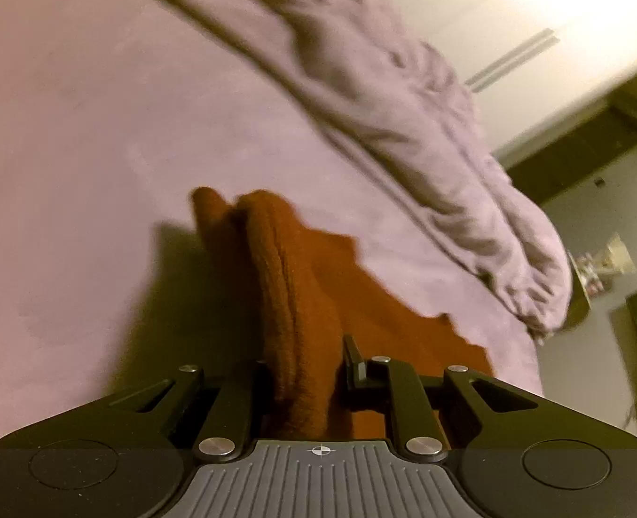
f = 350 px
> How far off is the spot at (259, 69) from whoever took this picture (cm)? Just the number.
42.0
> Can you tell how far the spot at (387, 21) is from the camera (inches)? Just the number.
24.9
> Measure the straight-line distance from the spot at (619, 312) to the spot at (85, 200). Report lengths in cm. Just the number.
266.0
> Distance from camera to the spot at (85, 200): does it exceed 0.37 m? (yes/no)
No.
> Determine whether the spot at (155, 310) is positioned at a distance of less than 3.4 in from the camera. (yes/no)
No.
